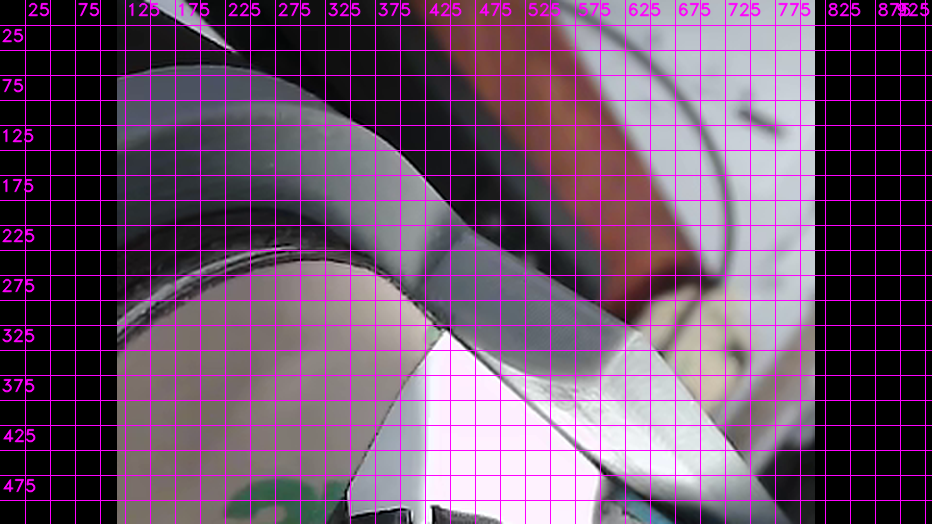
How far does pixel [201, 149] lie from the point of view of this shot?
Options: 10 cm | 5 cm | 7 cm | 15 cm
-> 10 cm
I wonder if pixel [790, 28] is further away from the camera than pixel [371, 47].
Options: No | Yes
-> Yes
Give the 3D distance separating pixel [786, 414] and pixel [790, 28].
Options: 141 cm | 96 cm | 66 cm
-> 66 cm
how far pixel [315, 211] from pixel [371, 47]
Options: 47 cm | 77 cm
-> 47 cm
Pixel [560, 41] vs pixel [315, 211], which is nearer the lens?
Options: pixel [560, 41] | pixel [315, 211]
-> pixel [315, 211]
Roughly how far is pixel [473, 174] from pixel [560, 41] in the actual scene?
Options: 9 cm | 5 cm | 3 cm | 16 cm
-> 9 cm
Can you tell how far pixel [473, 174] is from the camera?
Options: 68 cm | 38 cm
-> 68 cm
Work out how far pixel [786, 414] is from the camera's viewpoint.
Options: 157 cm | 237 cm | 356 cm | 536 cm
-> 157 cm
